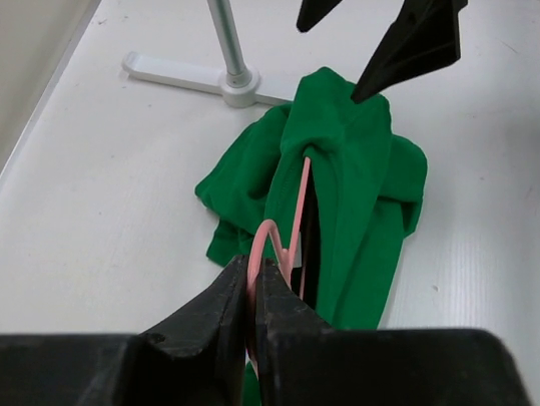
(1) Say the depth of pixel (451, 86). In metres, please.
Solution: 0.536 metres
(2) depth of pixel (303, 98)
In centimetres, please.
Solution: 35.4 centimetres
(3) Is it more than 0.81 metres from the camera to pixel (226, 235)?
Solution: No
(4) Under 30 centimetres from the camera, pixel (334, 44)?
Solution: No
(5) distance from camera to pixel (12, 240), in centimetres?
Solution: 50.7 centimetres
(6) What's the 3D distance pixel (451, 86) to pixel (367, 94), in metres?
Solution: 0.294 metres
